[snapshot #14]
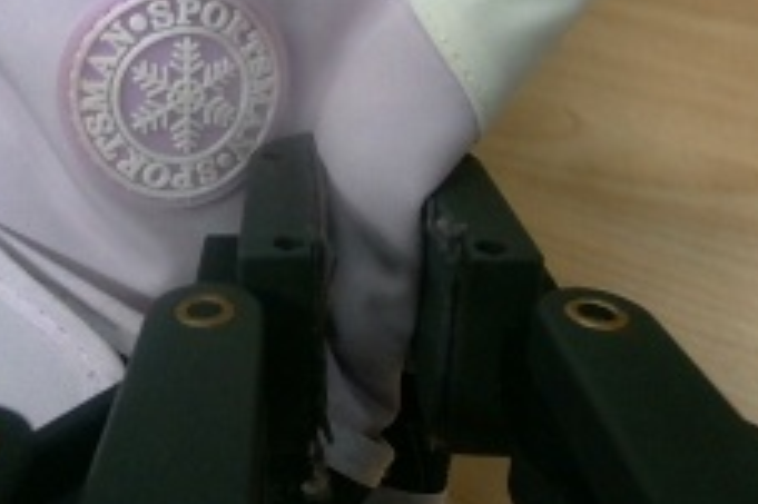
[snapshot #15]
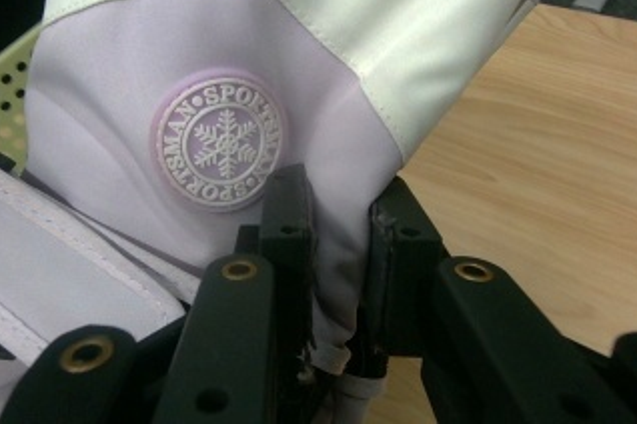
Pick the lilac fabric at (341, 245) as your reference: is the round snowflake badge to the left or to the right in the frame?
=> left
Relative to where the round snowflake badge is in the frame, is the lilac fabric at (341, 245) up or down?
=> down
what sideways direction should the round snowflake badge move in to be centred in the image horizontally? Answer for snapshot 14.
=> right
